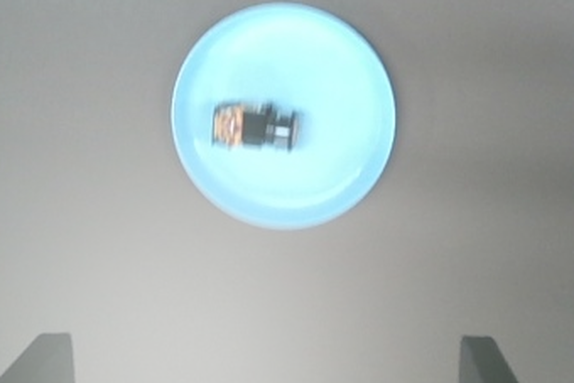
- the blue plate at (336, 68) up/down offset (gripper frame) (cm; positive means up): 7.6
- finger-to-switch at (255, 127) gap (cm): 37.2
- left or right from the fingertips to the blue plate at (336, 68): right
